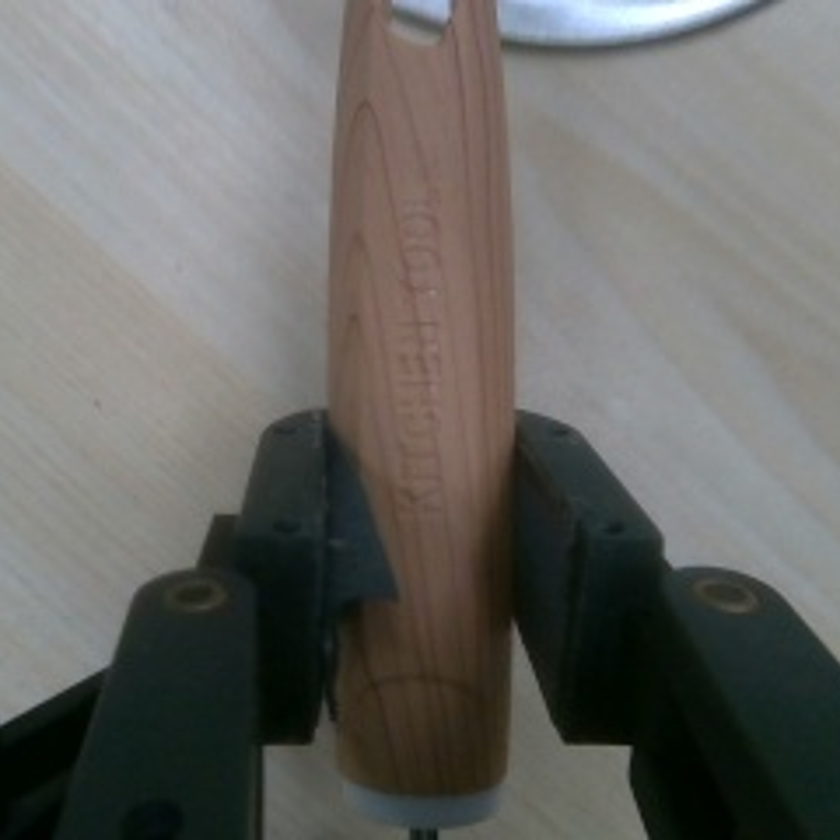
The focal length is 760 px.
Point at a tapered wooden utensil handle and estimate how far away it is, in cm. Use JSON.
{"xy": [421, 243], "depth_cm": 8.8}
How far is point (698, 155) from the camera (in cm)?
13.5
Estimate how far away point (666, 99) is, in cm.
13.6
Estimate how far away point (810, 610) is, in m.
0.132
